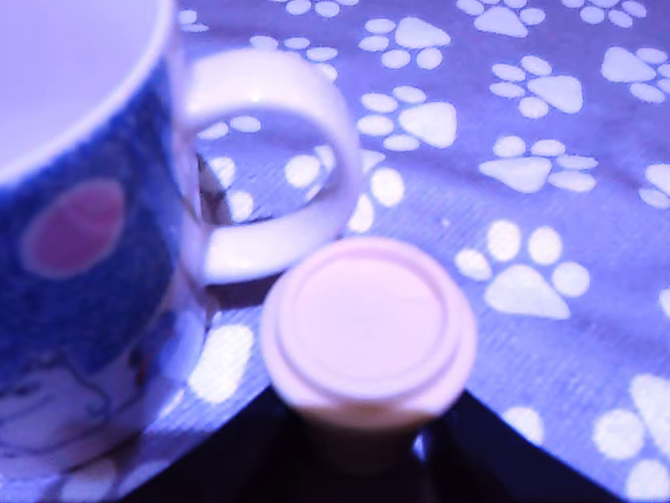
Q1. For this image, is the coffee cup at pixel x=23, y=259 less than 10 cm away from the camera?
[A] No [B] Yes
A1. [B]

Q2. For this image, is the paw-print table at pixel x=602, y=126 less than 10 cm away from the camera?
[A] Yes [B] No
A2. [B]

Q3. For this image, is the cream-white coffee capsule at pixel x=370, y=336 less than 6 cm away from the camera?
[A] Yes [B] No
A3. [B]

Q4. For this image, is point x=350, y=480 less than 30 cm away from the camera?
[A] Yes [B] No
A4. [A]

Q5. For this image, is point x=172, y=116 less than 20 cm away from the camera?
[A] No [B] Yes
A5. [B]

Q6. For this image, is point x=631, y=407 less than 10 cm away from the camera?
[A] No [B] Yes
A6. [A]

